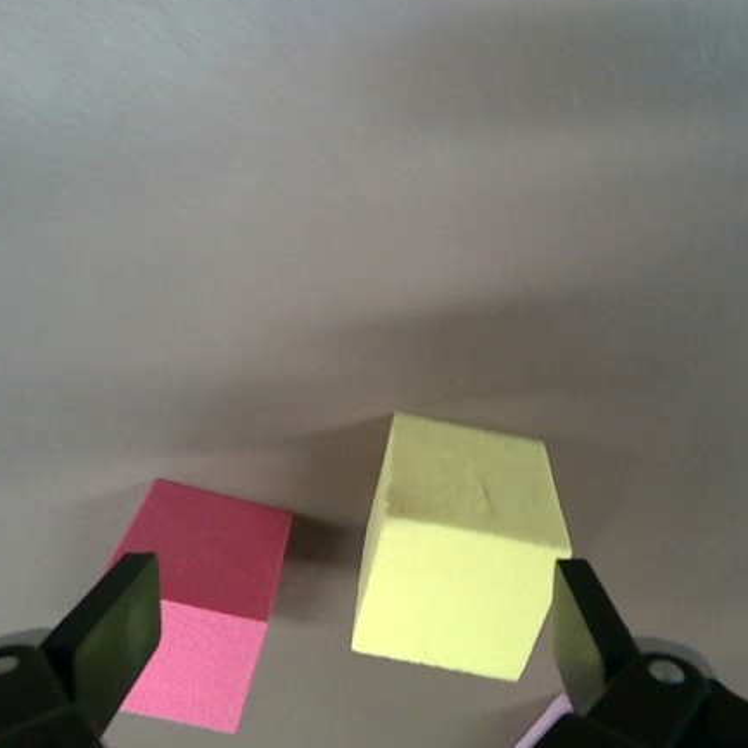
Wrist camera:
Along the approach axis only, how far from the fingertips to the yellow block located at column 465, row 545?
About 4.0cm, forward only.
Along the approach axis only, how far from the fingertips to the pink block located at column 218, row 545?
About 9.3cm, forward only.
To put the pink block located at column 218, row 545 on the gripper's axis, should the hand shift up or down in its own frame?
Move the gripper down.
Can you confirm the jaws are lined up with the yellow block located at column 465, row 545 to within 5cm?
Yes
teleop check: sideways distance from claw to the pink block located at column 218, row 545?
For the pink block located at column 218, row 545: 6.0cm left.
